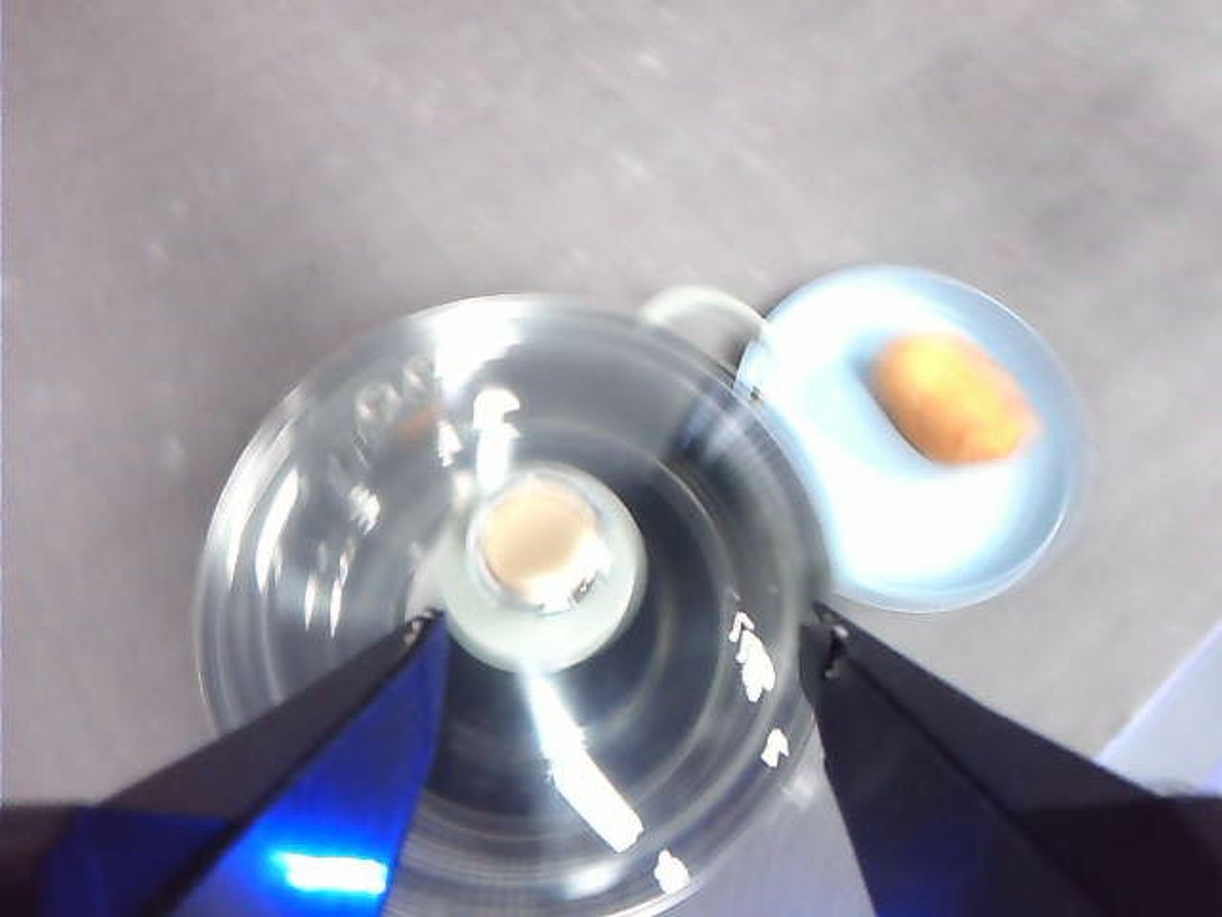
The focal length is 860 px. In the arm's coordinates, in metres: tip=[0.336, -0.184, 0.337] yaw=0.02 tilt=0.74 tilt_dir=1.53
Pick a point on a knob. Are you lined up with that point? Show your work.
Knob: at (535, 543)
Going straight down, the gripper lands at: (591, 759)
Error right in the picture ≈ -0.021 m
Error up in the picture ≈ 0.055 m
Picture right, in the arm's axes = (cos(yaw), sin(yaw)) = (cos(0.02), sin(0.02)) = (1.000, 0.020)
Picture up, in the arm's axes = (-sin(yaw), cos(yaw)) = (-0.020, 1.000)
Move = error right × picture right + error up × picture up = -0.021 × (1.000, 0.020) + 0.055 × (-0.020, 1.000) = (-0.022, 0.055) m
New position = tip + move = (0.336, -0.184) + (-0.022, 0.055) = (0.314, -0.129) m
Distance to move = √((-0.022)² + 0.055²) = 0.059 m
Lined up (within 0.02 m)? 0.059 ≥ 0.02, so no
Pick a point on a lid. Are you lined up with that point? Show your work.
Lid: at (516, 593)
Going straight down, the gripper lands at: (591, 759)
Error right in the picture ≈ -0.027 m
Error up in the picture ≈ 0.041 m
Picture right, in the arm's axes = (cos(yaw), sin(yaw)) = (cos(0.02), sin(0.02)) = (1.000, 0.020)
Picture up, in the arm's axes = (-sin(yaw), cos(yaw)) = (-0.020, 1.000)
Move = error right × picture right + error up × picture up = -0.027 × (1.000, 0.020) + 0.041 × (-0.020, 1.000) = (-0.028, 0.040) m
New position = tip + move = (0.336, -0.184) + (-0.028, 0.040) = (0.308, -0.144) m
Distance to move = √((-0.028)² + 0.040²) = 0.049 m
Lined up (within 0.02 m)? 0.049 ≥ 0.02, so no
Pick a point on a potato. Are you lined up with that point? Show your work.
Potato: at (949, 398)
Going straight down, the gripper lands at: (591, 759)
Error right in the picture ≈ 0.191 m
Error up in the picture ≈ 0.181 m
Picture right, in the arm's axes = (cos(yaw), sin(yaw)) = (cos(0.02), sin(0.02)) = (1.000, 0.020)
Picture up, in the arm's axes = (-sin(yaw), cos(yaw)) = (-0.020, 1.000)
Move = error right × picture right + error up × picture up = 0.191 × (1.000, 0.020) + 0.181 × (-0.020, 1.000) = (0.187, 0.185) m
New position = tip + move = (0.336, -0.184) + (0.187, 0.185) = (0.523, 0.001) m
Distance to move = √(0.187² + 0.185²) = 0.263 m
Lined up (within 0.02 m)? 0.263 ≥ 0.02, so no
